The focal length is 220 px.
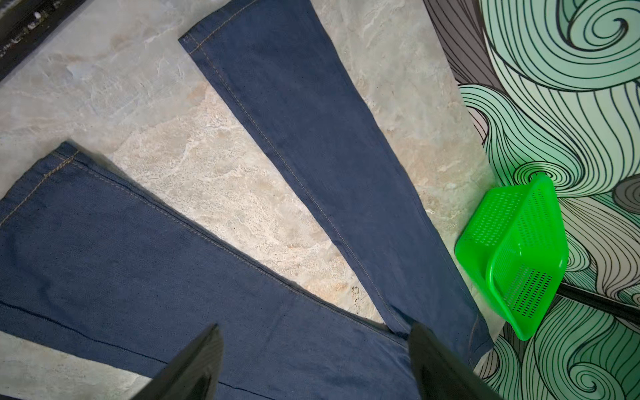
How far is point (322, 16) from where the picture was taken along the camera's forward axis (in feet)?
0.989

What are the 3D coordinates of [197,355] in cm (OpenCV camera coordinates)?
(-3.9, 4.6, 7.4)

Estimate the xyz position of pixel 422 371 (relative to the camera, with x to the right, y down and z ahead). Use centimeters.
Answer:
(4.0, 5.7, 8.3)

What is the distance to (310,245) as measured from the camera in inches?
13.81

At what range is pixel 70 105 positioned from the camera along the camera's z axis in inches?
8.21

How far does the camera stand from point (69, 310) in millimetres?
231

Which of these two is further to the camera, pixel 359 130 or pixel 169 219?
pixel 359 130

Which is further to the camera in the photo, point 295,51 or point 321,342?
point 321,342

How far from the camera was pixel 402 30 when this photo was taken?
36.2 cm

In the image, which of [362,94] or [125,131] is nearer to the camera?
[125,131]

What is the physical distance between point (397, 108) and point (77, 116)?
16.26 inches

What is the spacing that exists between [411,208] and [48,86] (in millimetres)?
503

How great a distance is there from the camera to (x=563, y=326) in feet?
2.298

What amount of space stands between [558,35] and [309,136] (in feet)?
1.283

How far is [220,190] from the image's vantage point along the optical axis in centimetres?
27.9

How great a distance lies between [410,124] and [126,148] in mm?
415

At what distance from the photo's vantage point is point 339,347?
1.359 feet
